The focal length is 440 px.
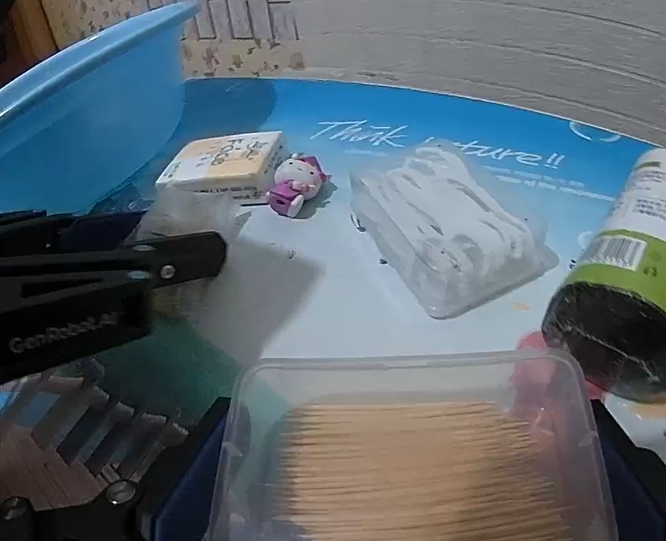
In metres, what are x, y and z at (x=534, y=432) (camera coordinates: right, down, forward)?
(0.048, 0.040, 0.092)

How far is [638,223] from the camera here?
0.348 ft

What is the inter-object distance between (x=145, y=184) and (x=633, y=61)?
650mm

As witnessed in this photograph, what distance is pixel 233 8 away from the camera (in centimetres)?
89.2

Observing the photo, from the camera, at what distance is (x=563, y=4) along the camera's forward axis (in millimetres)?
485

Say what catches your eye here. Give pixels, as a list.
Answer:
- clear toothpick box (417,467)

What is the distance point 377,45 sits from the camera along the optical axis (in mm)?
749

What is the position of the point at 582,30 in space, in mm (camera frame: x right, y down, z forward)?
(355, -370, 495)

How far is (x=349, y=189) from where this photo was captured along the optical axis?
0.219 m

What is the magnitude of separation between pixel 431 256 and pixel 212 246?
91 millimetres

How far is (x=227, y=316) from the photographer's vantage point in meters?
0.172

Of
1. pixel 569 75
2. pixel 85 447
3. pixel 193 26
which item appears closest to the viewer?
pixel 85 447

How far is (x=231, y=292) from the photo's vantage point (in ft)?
0.594

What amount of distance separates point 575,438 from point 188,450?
9.0cm

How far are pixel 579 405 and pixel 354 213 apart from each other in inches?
5.39

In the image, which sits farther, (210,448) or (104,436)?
(104,436)

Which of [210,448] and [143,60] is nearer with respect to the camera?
[210,448]

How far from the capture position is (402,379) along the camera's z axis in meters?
0.110
